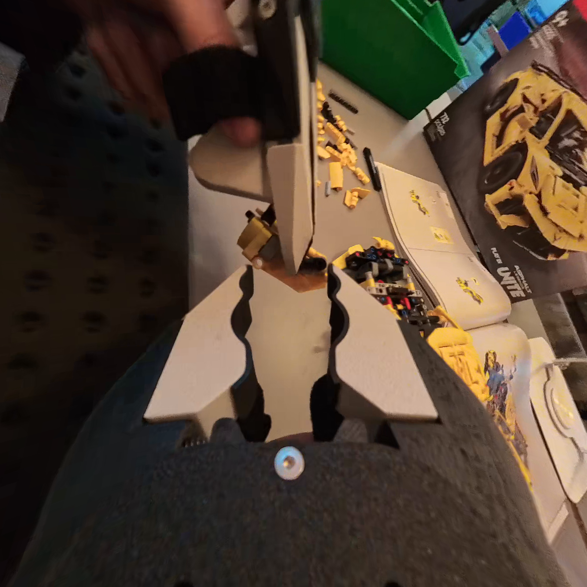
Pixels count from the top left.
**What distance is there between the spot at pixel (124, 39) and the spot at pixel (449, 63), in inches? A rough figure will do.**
19 inches

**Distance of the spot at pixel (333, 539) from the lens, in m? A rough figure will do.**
0.04 meters

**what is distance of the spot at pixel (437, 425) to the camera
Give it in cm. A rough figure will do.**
6 centimeters

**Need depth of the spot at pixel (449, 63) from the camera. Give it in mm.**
391 millimeters

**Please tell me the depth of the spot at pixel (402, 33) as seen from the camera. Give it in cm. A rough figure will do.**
35 centimeters

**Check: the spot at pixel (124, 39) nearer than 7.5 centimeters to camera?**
No

